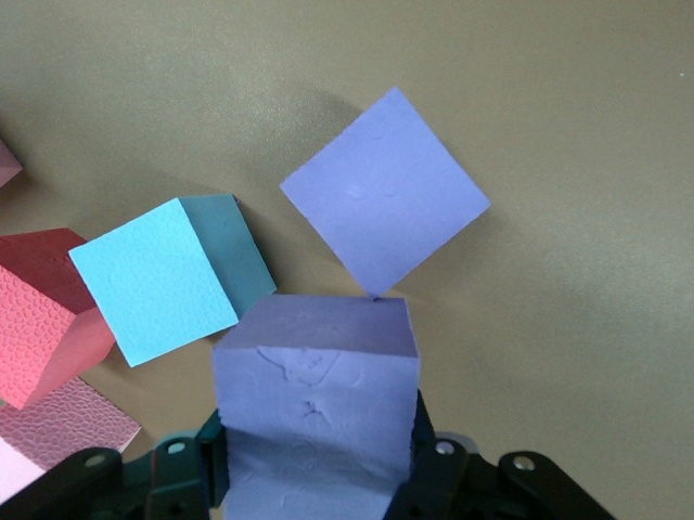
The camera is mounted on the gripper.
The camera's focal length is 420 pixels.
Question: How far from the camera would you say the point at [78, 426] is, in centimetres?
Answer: 23.9 cm.

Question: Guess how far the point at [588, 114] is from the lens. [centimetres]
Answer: 21.2 cm.

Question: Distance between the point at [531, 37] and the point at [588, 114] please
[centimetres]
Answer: 4.8 cm.

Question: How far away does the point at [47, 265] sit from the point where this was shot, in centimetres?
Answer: 20.7 cm.

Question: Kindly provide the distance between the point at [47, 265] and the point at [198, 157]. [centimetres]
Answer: 9.3 cm.

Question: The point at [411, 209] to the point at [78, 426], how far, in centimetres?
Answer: 22.5 cm.

